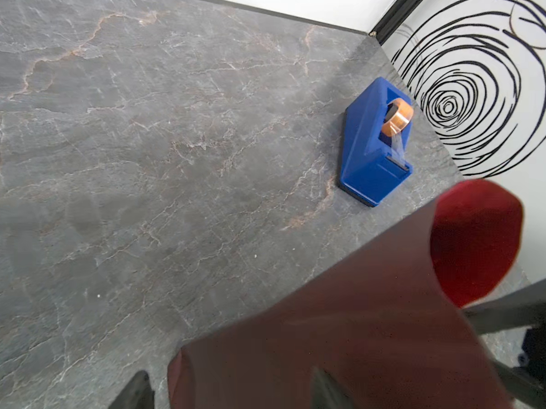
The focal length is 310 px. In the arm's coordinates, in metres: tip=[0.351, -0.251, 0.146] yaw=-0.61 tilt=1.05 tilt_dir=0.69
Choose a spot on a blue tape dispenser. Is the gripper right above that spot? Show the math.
Blue tape dispenser: pixel (374, 144)
Going straight down, the gripper lands at: (143, 388)
Gap right in the picture: about 0.228 m
Gap up in the picture: about 0.240 m
Picture right, in the arm's axes = (cos(yaw), sin(yaw)) = (cos(-0.61), sin(-0.61)) = (0.820, -0.573)
Picture up, in the arm's axes = (-sin(yaw), cos(yaw)) = (0.573, 0.820)
Move = gap right * picture right + gap up * picture up = 0.228 * (0.820, -0.573) + 0.240 * (0.573, 0.820) = (0.324, 0.066) m
Goal = tip + move = (0.351, -0.251) + (0.324, 0.066) = (0.675, -0.185) m
Length of the move = sqrt(0.324^2 + 0.066^2) = 0.331 m
Lined up (within 0.02 m)? 0.331 >= 0.02, so no
